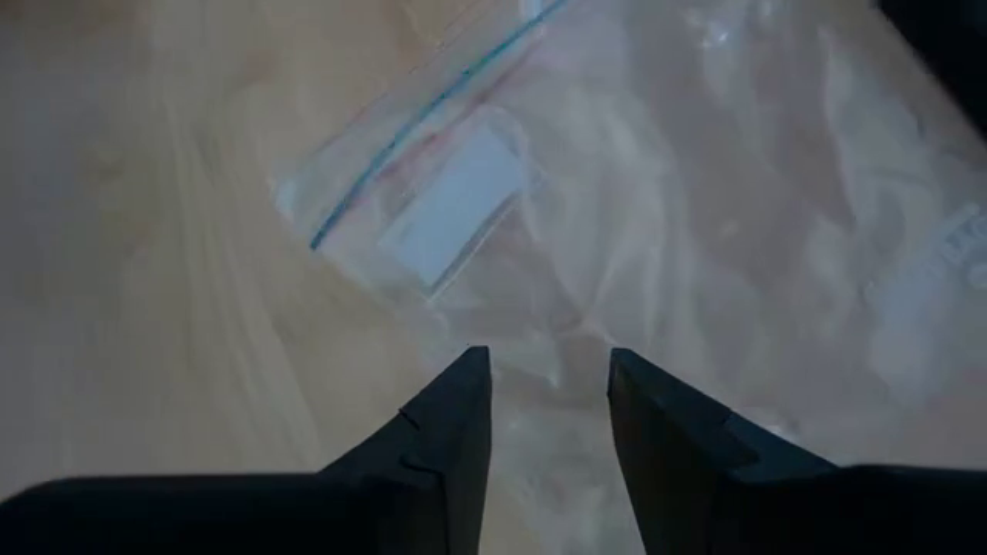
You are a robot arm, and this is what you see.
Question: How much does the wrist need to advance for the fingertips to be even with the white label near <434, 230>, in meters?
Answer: 0.057

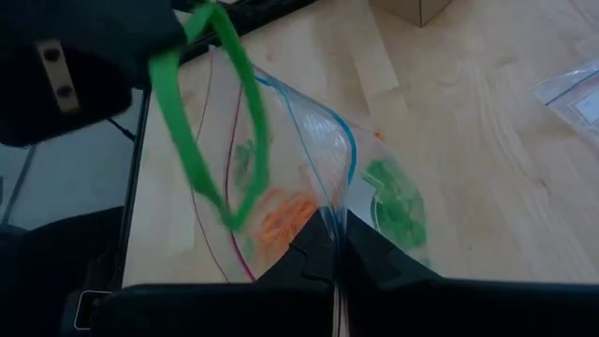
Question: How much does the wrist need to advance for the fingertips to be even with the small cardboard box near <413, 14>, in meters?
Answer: 0.337

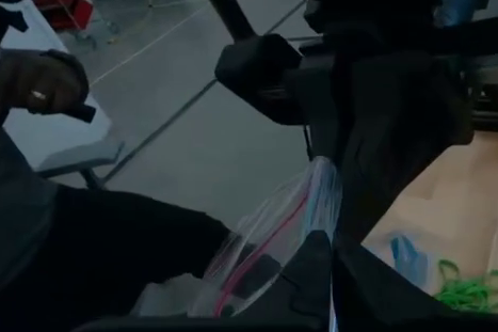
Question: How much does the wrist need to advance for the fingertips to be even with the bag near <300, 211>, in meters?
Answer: 0.014

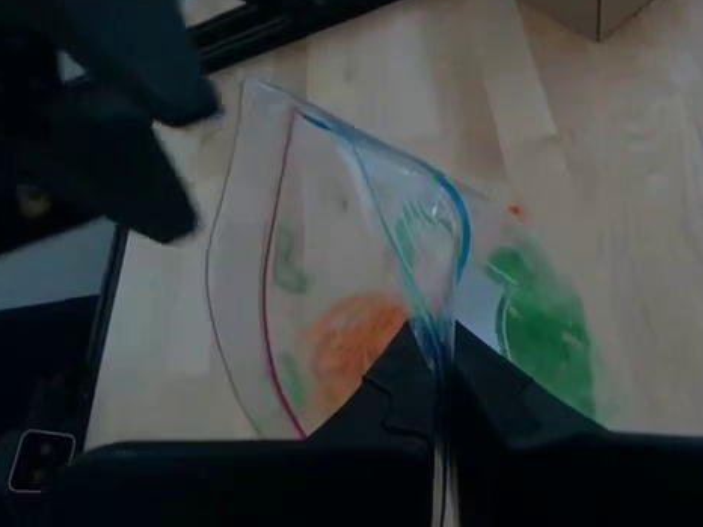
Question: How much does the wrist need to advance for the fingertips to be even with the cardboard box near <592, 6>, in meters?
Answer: 0.320

